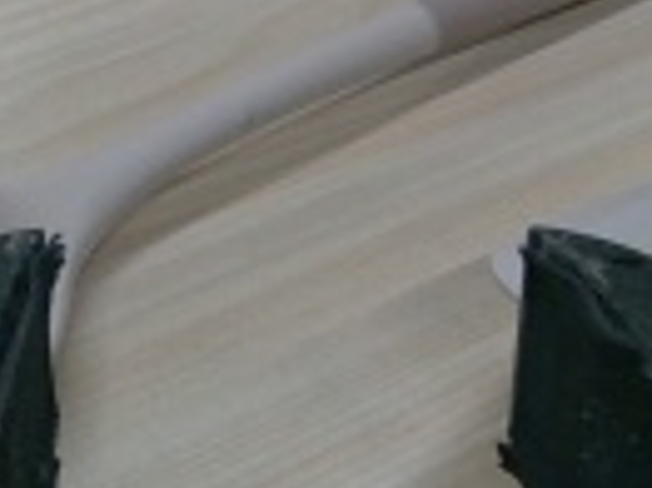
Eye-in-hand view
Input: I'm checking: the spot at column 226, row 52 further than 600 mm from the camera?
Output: No.
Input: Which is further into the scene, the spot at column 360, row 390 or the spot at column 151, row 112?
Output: The spot at column 151, row 112 is further away.
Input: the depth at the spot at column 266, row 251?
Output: Maybe 229 mm.
